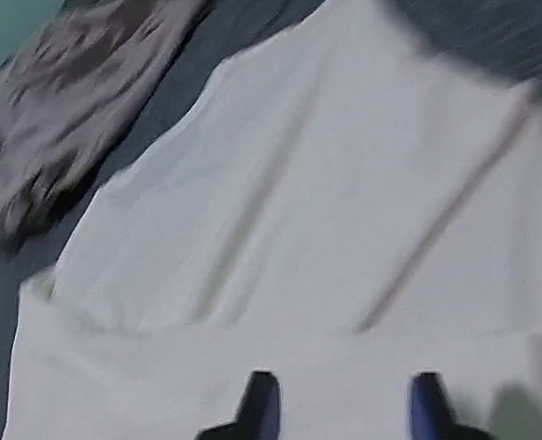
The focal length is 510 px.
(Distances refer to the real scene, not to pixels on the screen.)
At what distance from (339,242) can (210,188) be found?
0.138 meters

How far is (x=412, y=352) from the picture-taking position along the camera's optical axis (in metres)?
0.168

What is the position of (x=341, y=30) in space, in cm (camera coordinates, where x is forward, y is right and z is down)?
(31.6, 4.3, -12.5)

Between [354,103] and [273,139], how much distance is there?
0.061 meters

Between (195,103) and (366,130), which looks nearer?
(366,130)

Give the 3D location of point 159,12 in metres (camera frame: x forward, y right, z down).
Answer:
(0.723, -0.177, -0.317)

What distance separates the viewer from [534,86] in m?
0.190

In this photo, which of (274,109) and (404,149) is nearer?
(404,149)

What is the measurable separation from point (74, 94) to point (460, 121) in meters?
0.639

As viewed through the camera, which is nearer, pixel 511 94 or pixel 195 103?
pixel 511 94

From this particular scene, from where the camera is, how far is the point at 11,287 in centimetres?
67.1

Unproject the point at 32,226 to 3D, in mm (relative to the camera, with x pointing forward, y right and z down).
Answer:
(658, -335, 4)

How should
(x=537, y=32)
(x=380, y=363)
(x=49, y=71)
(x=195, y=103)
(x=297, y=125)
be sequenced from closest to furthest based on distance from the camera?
(x=380, y=363) → (x=537, y=32) → (x=297, y=125) → (x=195, y=103) → (x=49, y=71)

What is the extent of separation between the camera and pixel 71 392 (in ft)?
1.099

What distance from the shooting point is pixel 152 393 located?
263mm

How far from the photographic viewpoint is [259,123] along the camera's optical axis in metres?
0.334

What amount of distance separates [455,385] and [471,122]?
0.110 metres

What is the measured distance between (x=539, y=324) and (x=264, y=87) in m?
0.273

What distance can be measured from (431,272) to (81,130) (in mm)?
560

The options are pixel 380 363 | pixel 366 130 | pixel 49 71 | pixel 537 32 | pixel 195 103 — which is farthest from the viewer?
pixel 49 71

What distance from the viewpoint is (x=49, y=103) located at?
27.86 inches

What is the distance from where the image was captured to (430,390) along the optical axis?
0.104 meters

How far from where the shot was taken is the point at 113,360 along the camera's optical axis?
0.310m
